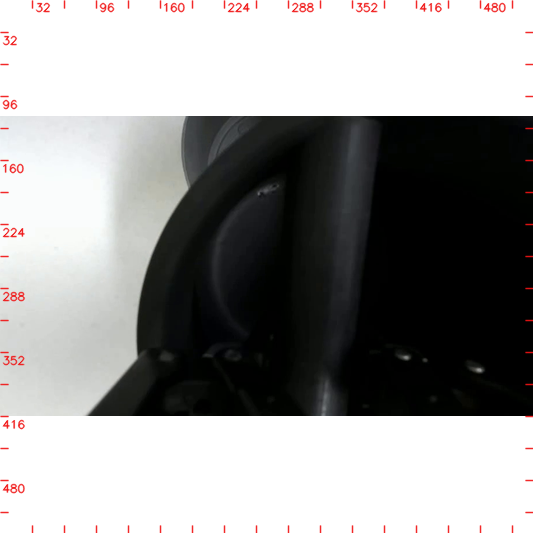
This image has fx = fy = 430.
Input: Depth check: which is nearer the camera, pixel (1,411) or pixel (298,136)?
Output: pixel (298,136)
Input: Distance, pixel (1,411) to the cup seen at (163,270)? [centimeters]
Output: 44.7 cm
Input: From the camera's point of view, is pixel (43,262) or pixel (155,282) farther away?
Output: pixel (43,262)
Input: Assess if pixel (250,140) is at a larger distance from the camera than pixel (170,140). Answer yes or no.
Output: no
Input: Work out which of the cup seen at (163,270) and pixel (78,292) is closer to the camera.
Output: the cup seen at (163,270)
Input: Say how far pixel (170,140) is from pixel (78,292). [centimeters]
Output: 19.4 cm
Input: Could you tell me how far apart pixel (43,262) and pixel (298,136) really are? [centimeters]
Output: 41.2 cm
